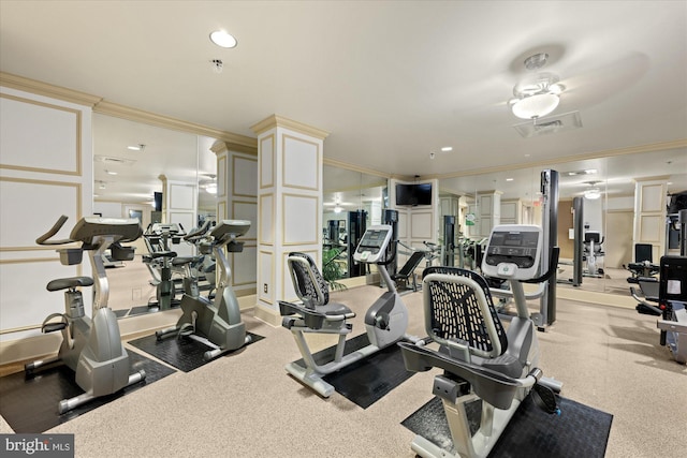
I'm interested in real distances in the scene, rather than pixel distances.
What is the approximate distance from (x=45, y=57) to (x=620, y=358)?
6.09m

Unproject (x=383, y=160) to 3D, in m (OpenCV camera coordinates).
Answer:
(0.87, -1.49, 5.98)

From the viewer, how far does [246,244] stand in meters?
4.56

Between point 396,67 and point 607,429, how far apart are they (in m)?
3.11

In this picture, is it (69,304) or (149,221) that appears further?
(149,221)

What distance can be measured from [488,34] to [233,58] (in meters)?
2.01

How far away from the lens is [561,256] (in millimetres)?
8469

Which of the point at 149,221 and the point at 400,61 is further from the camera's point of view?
the point at 149,221

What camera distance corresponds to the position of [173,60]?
2371 millimetres

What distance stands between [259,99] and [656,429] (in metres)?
4.32

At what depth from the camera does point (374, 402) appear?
2111mm

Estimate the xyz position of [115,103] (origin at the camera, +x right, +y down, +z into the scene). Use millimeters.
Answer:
(-2614, -1439, 3170)

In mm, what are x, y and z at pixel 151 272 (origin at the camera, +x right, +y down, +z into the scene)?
(-2638, 606, 3809)

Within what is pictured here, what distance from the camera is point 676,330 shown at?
263cm

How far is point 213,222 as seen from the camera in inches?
149

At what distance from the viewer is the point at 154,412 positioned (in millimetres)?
1982

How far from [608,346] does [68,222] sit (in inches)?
239

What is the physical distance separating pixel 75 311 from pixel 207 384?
1350mm

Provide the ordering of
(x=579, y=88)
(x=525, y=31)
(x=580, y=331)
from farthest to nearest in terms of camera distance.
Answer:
(x=580, y=331) → (x=579, y=88) → (x=525, y=31)

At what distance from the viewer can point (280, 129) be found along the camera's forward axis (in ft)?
12.0

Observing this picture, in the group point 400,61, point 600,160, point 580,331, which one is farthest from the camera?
point 600,160

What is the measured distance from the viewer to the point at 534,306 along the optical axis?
4.92 m

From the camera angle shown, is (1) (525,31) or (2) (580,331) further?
(2) (580,331)
